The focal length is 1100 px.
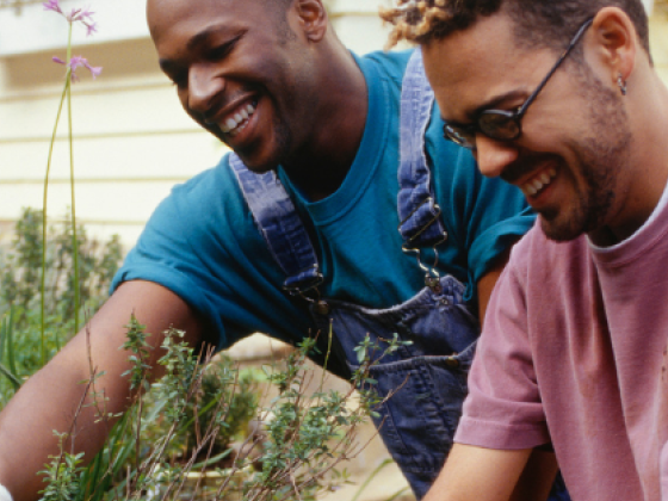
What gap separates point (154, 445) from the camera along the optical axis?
6.56 ft

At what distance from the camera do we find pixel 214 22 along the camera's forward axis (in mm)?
1893

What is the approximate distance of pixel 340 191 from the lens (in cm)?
200

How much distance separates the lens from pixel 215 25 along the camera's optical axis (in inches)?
74.4

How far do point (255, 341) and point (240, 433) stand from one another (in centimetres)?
55

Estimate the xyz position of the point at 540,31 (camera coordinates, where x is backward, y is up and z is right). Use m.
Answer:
(-1.25, 0.25, 0.24)

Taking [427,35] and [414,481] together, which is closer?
[427,35]

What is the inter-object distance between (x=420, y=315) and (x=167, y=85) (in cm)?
255

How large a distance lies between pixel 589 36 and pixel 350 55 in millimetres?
906

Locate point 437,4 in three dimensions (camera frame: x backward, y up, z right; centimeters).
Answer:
(-128, 29, 12)

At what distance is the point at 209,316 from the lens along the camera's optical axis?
2.11 metres

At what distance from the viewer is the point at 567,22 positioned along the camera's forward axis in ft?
4.11

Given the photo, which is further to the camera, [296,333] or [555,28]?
[296,333]

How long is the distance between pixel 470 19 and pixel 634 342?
0.46 m

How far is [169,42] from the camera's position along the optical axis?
1.92 meters

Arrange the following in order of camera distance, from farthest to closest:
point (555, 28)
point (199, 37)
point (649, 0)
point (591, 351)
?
point (649, 0) → point (199, 37) → point (591, 351) → point (555, 28)

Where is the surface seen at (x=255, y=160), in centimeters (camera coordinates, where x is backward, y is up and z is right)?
(-195, 16, -14)

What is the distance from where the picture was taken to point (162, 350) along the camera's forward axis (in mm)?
2106

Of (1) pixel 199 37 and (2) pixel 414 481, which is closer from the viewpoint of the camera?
(1) pixel 199 37

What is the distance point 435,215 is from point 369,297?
0.79 feet

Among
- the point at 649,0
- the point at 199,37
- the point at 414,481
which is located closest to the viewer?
the point at 199,37

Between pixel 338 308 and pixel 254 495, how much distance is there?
1.74ft

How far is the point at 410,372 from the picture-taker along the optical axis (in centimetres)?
204
